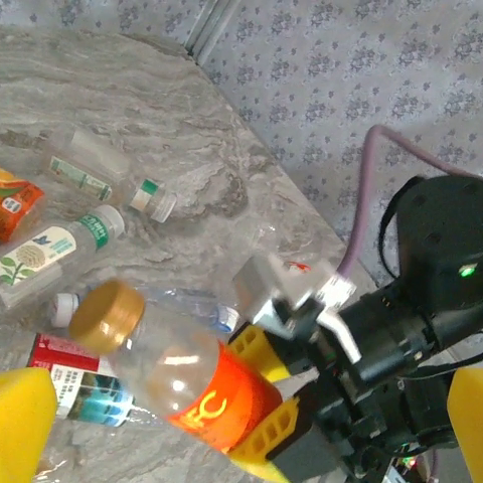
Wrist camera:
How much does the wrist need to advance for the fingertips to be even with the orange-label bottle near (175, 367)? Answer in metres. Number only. 0.097
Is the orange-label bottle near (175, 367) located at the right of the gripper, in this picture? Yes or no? no
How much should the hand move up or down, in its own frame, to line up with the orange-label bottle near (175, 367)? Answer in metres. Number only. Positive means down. 0.084
